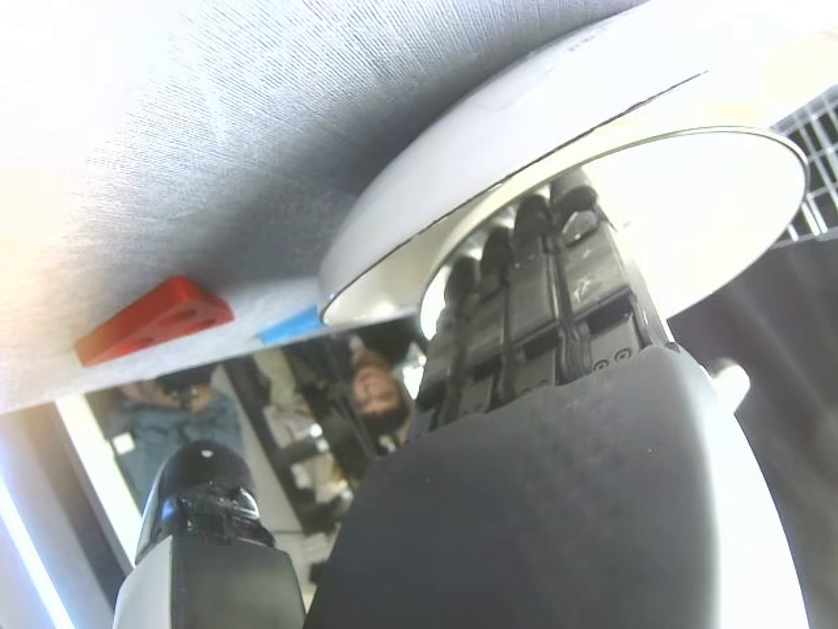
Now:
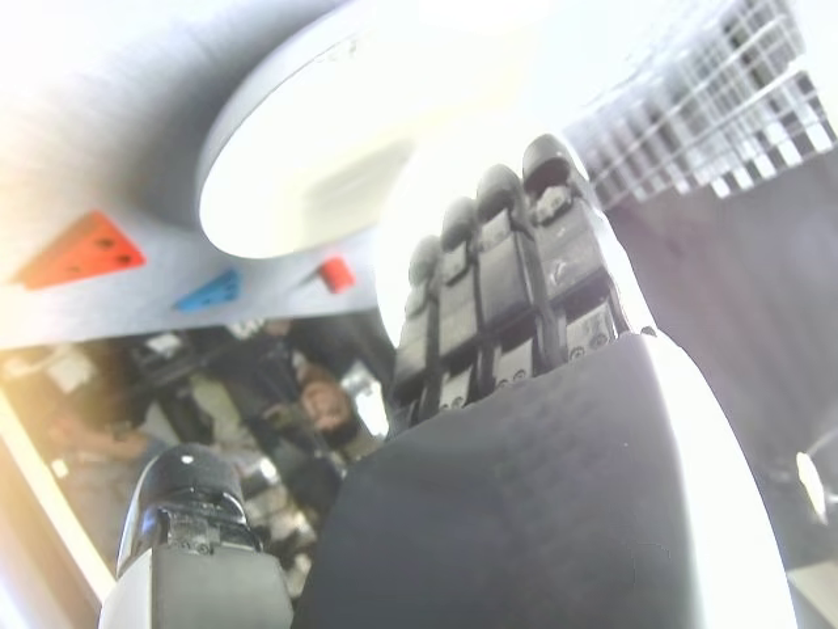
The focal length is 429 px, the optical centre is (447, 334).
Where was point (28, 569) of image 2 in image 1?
[81, 574]
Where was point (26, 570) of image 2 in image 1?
[80, 576]
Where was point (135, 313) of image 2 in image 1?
[215, 348]
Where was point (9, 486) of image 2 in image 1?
[71, 482]
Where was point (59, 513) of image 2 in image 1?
[118, 510]
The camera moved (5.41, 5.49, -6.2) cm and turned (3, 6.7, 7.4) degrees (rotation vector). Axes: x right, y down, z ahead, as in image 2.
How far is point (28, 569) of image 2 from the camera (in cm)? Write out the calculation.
Match in image 1: (81, 574)
Lens distortion: too large to triangulate
Depth by eye ≈ 37.4 cm
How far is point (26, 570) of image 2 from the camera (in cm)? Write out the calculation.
Match in image 1: (80, 576)
Lens distortion: too large to triangulate
Depth by eye ≈ 37.3 cm
